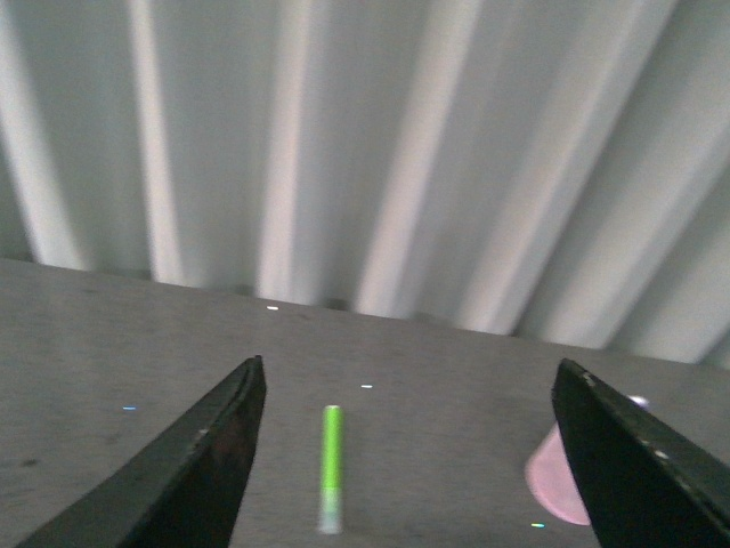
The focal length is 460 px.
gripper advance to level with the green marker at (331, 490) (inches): 7.6
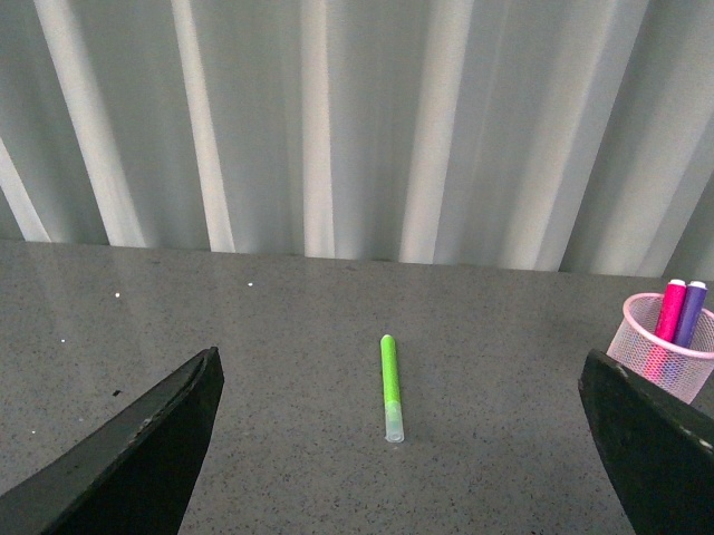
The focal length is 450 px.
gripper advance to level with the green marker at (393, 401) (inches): 9.1
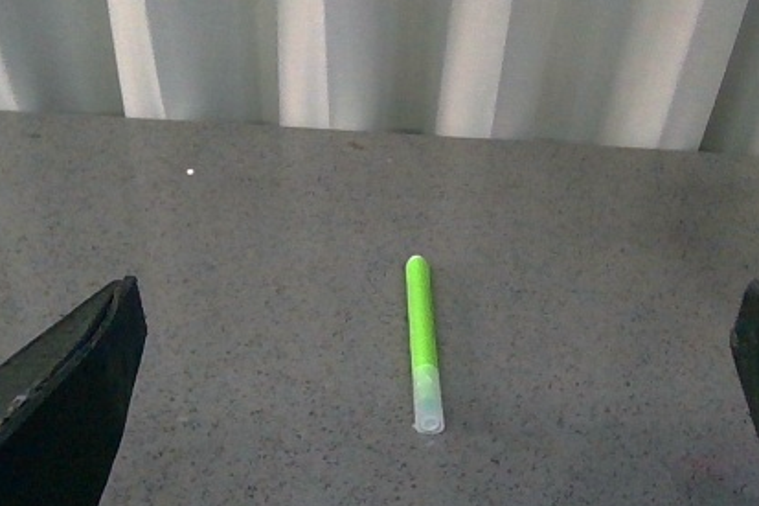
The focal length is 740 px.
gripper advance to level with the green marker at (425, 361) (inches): 9.2
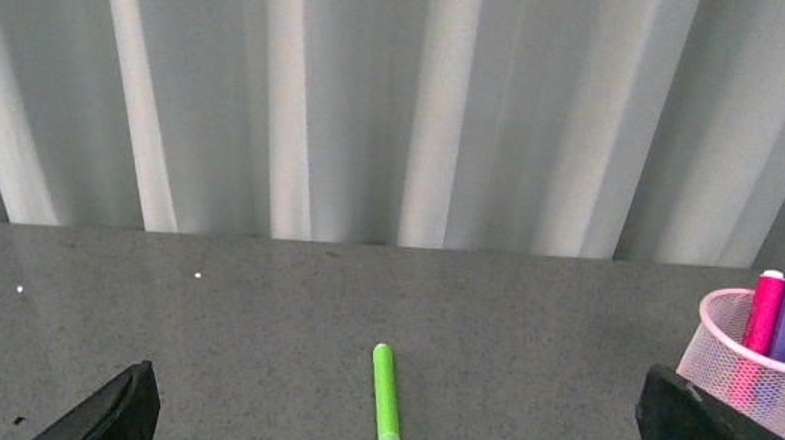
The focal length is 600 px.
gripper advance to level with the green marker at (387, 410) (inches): 10.0
